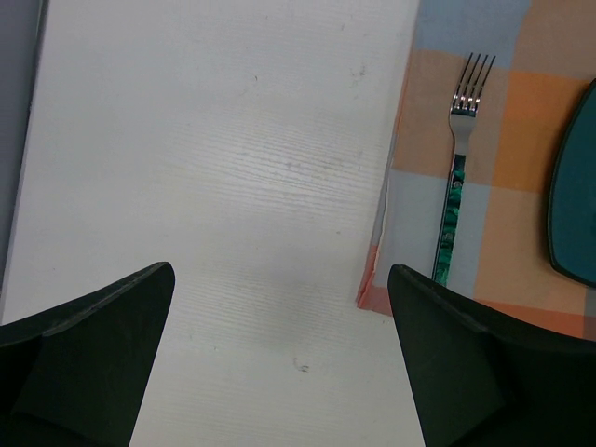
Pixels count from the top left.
left/right distance from the fingertips to the cloth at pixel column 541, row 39
[cm] No need to be exact. Count right as positive. 22
Which direction and how far sideways to align the fingertips with the fork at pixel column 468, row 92? [cm] No need to be exact. Count right as positive. 16
How much further along its pointing direction must the tool tip go to reach the level of the fork? [cm] No need to be exact. 22
Along the tool's pointing axis, how far past the tip is the cloth? [cm] No need to be exact. 25
